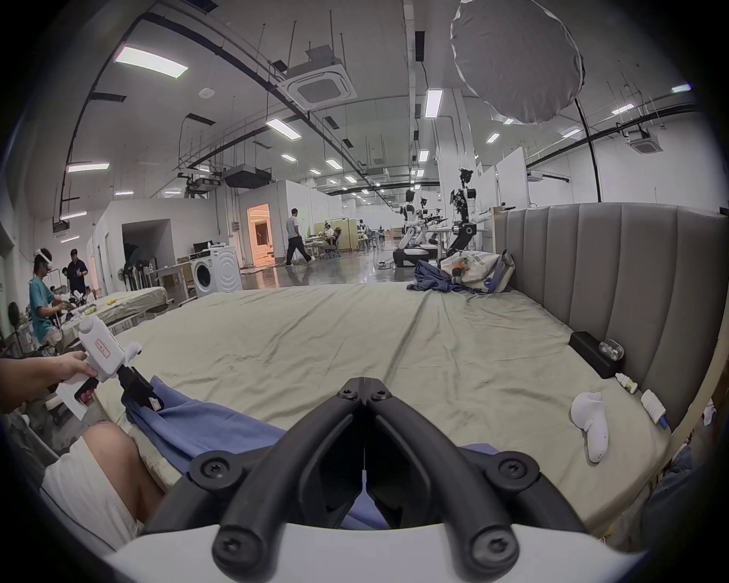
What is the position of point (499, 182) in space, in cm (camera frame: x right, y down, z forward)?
(209.3, -169.7, 265.2)

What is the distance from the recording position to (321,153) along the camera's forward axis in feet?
22.565

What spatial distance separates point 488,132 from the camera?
5.369 meters

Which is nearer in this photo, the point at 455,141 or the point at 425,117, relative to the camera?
the point at 425,117

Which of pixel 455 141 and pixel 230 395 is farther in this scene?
pixel 455 141

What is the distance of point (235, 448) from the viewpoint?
229 mm

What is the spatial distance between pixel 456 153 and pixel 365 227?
3948mm

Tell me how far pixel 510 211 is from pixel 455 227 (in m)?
1.920

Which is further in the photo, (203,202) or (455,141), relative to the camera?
(203,202)

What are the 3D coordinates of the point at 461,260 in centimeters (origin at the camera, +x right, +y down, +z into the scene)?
(46.4, -15.2, 95.4)

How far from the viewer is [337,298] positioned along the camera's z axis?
3.130ft

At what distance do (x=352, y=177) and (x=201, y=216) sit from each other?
5.860 metres

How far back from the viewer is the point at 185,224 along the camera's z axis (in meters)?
5.497

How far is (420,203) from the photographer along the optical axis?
15.130ft

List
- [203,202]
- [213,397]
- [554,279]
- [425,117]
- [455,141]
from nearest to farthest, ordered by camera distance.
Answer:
[213,397]
[554,279]
[425,117]
[455,141]
[203,202]

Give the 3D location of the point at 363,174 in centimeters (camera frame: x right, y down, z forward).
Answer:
(-1.2, -449.6, 745.2)

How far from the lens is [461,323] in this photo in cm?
58.2

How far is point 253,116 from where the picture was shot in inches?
159.05

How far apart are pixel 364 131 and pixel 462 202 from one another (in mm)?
6305

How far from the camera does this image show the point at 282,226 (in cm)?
703.6

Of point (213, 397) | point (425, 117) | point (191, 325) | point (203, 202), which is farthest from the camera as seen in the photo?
point (203, 202)

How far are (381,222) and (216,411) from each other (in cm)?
773.9

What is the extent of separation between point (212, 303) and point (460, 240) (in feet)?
8.739
